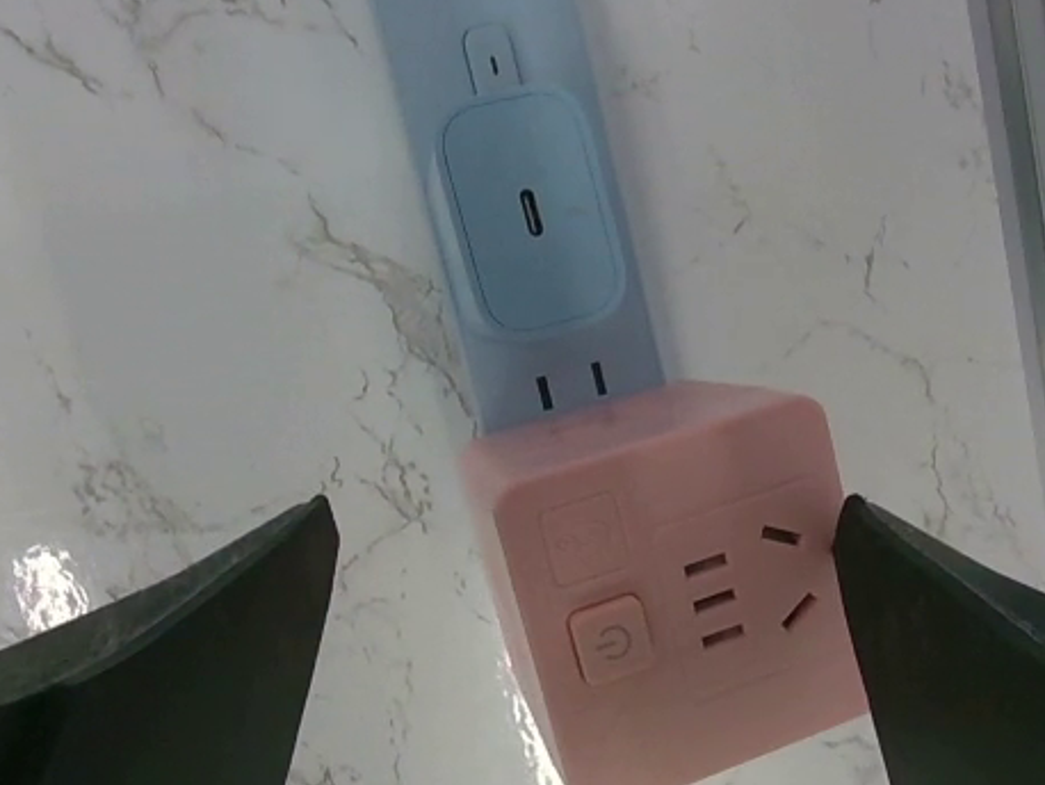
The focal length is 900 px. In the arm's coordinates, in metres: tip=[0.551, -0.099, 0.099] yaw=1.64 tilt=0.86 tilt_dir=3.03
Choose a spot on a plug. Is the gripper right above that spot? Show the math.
Plug: pixel (655, 525)
Where the gripper would land: (582, 528)
Error right in the picture ≈ 0.011 m
Error up in the picture ≈ 0.001 m
Picture right, in the arm's axes = (cos(yaw), sin(yaw)) = (cos(1.64), sin(1.64)) = (-0.069, 0.998)
Picture up, in the arm's axes = (-sin(yaw), cos(yaw)) = (-0.998, -0.069)
Move = error right * picture right + error up * picture up = 0.011 * (-0.069, 0.998) + 0.001 * (-0.998, -0.069) = (-0.002, 0.011) m
Target = tip + move = (0.551, -0.099) + (-0.002, 0.011) = (0.549, -0.088) m
Length of the move = sqrt((-0.002)^2 + 0.011^2) = 0.011 m
Lined up (within 0.02 m)? 0.011 < 0.02, so yes
